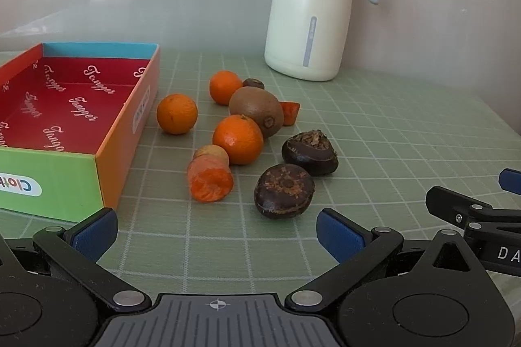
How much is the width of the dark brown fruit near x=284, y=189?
About 1.6 inches.

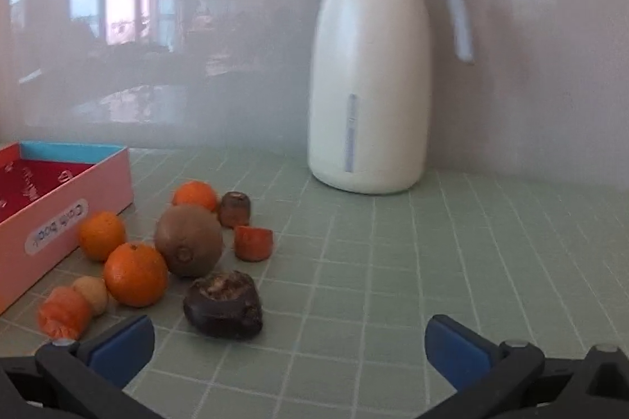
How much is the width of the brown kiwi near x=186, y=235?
About 1.8 inches.

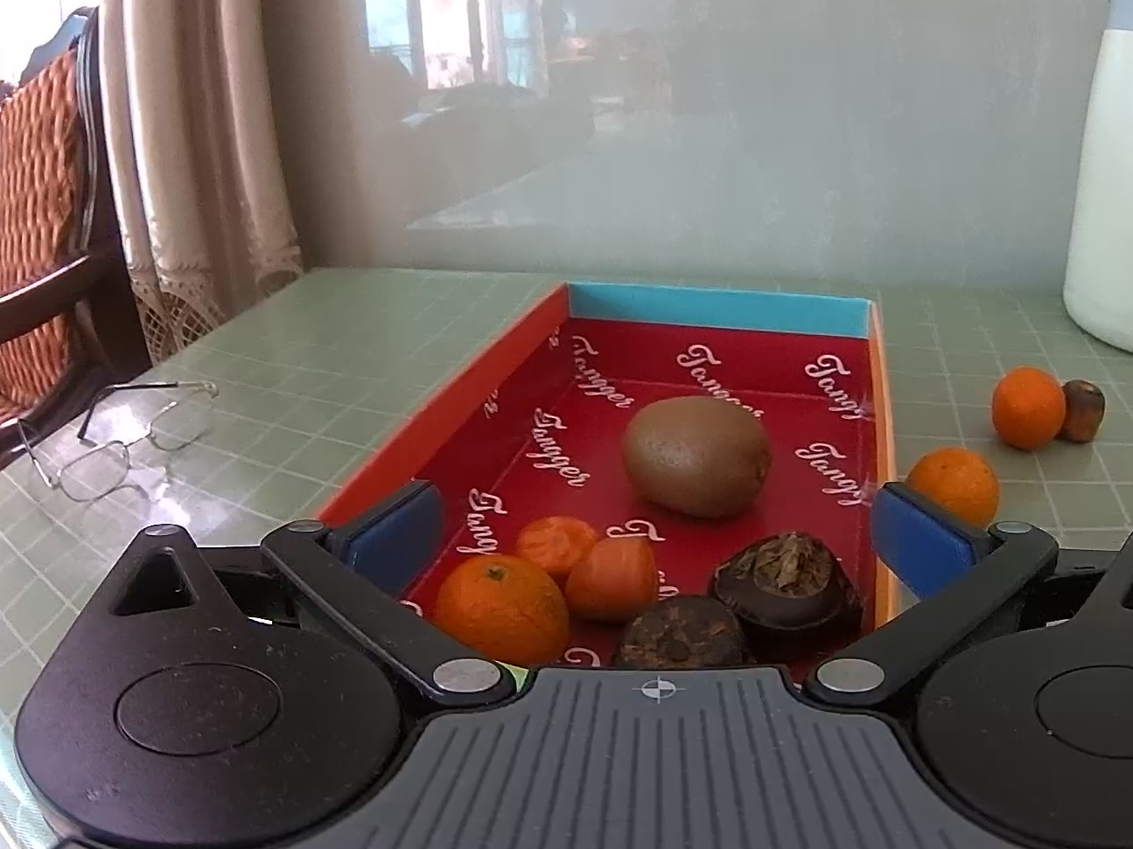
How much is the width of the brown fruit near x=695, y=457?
About 2.3 inches.

